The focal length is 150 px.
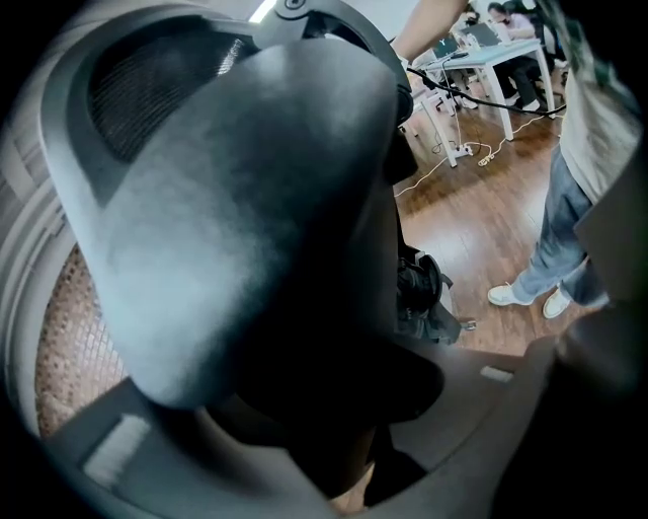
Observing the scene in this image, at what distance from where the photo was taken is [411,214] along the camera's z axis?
1.232 metres

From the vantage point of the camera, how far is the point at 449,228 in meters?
0.924

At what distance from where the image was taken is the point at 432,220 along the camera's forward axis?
1.050m

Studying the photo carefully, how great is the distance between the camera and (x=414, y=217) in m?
1.197

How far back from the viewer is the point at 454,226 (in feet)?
2.955

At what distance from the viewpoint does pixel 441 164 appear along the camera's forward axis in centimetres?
117.7

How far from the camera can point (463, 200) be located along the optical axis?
90.4 cm

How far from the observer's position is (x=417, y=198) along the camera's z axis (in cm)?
125.4

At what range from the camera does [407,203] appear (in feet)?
4.337

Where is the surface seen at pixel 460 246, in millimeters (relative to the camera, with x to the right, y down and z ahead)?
(896, -63, 819)

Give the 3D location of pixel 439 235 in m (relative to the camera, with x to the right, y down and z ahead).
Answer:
(0.842, -0.152, 0.962)
